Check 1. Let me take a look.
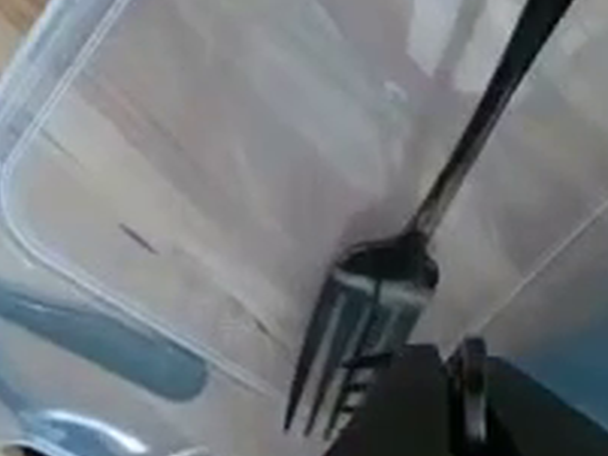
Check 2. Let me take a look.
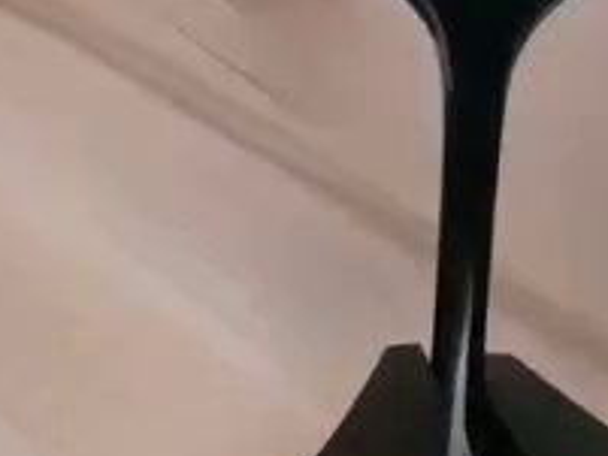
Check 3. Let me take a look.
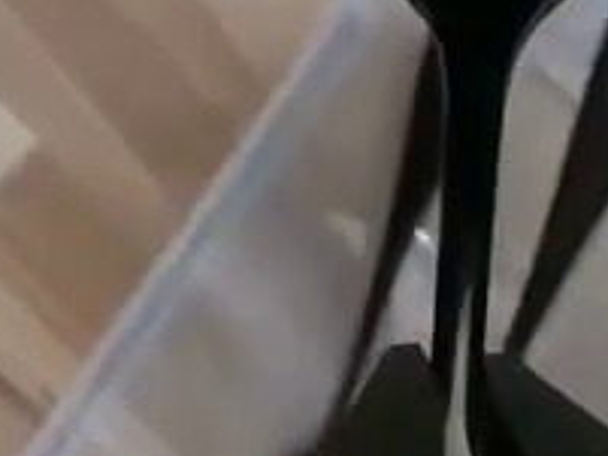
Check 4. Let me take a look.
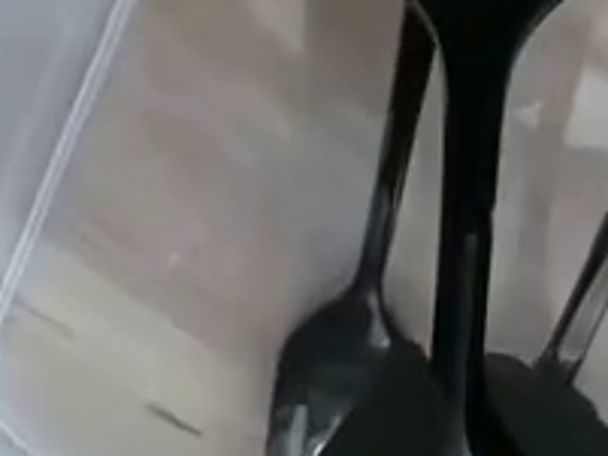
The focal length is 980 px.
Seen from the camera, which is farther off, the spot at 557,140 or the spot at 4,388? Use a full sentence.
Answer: Of the spot at 557,140 and the spot at 4,388, the camera is farther from the spot at 4,388.
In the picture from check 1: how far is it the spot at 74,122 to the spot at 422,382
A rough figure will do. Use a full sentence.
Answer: Between the spot at 74,122 and the spot at 422,382, the distance is 158 millimetres.
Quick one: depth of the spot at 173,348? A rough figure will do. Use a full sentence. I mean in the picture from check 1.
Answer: The image puts the spot at 173,348 at a depth of 264 millimetres.
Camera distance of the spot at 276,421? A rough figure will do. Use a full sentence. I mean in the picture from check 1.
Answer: Seen from the camera, the spot at 276,421 lies at a depth of 275 millimetres.
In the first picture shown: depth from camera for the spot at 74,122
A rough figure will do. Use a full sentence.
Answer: The depth at the spot at 74,122 is 233 millimetres.
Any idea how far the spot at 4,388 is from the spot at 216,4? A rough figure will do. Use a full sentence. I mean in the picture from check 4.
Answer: From the spot at 4,388 to the spot at 216,4 it is 83 millimetres.
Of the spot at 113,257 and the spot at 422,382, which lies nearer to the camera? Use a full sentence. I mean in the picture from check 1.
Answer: Out of the spot at 113,257 and the spot at 422,382, closest to the camera is the spot at 422,382.
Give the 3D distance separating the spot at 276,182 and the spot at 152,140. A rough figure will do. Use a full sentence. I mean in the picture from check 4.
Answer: The real-world distance between the spot at 276,182 and the spot at 152,140 is approximately 21 millimetres.
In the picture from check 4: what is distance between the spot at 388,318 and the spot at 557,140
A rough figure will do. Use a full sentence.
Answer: Going straight from the spot at 388,318 to the spot at 557,140 covers 43 millimetres.
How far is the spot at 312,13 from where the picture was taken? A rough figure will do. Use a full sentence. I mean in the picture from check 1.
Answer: The distance from the camera to the spot at 312,13 is 217 millimetres.
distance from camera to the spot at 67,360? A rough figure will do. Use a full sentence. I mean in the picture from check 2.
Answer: In camera coordinates, the spot at 67,360 has a depth of 198 millimetres.
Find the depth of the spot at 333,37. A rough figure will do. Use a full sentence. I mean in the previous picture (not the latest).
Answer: The spot at 333,37 is at a depth of 235 millimetres.
